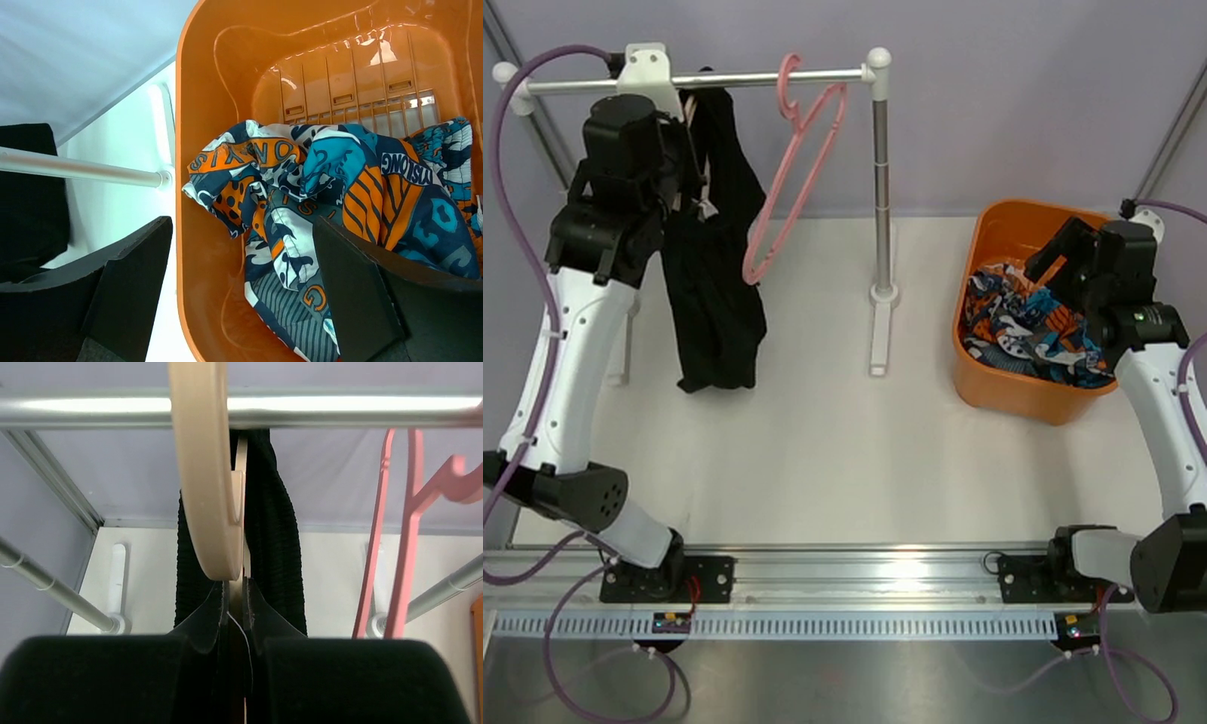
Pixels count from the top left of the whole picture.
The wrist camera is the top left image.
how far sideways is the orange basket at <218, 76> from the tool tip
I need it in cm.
Left by 2.9 cm
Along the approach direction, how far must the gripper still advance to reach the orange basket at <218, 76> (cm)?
Roughly 24.9 cm
